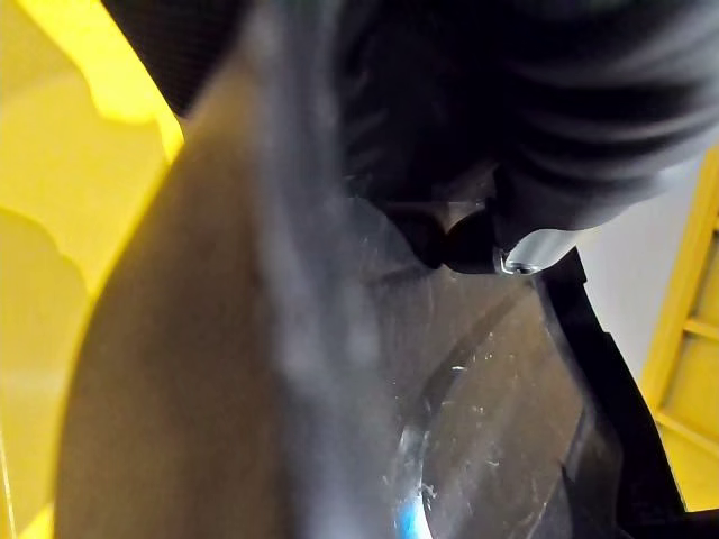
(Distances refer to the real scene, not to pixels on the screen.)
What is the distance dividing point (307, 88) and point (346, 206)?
37mm

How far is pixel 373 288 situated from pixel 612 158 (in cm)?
7.9

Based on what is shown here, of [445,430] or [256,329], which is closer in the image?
[256,329]

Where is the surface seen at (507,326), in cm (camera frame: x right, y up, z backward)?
(5.3, -1.7, -12.9)

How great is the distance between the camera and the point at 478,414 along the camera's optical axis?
14.7cm

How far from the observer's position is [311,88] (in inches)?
3.32

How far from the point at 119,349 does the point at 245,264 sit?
5.2cm

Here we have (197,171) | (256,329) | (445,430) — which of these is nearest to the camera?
(197,171)

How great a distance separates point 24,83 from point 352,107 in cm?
8.2

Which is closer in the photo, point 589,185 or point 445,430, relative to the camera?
point 589,185

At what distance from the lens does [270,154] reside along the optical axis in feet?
0.30

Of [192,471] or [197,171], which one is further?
[192,471]

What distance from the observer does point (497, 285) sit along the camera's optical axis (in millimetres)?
124

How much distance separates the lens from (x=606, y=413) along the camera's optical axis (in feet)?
0.50

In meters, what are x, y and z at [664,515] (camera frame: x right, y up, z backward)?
(0.100, -0.079, -0.113)

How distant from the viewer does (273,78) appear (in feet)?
0.26

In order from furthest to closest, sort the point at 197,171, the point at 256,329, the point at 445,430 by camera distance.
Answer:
the point at 445,430 → the point at 256,329 → the point at 197,171

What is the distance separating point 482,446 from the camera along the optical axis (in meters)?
0.14

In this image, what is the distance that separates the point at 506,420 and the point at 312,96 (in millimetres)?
145

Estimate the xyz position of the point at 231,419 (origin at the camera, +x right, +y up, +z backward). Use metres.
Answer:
(-0.038, -0.038, -0.095)

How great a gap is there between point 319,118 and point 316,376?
0.07m

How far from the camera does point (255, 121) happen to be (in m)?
0.09

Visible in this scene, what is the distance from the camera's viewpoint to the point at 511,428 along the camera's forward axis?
0.15 metres
